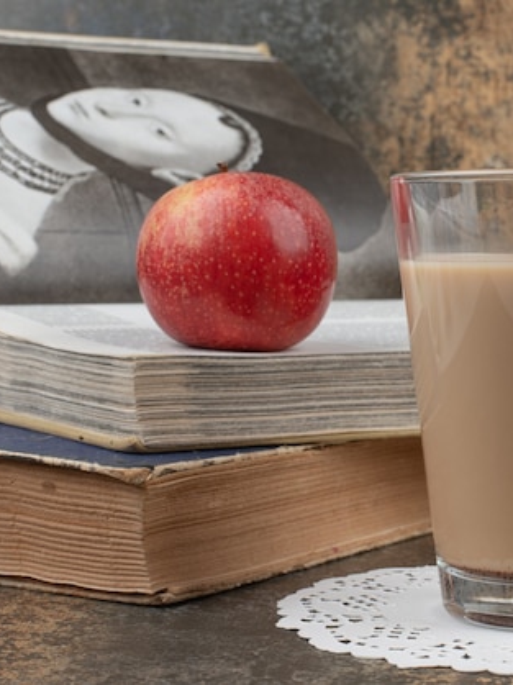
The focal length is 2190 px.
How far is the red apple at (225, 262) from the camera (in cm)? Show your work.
Opposite edges: (135, 262), (338, 262)
Physical span ≈ 6.6 cm
Apparent span = 338 - 135 = 203 px
Depth = focal length · physical span / apparent span = 2190 · 6.6 / 203 = 71.2 cm
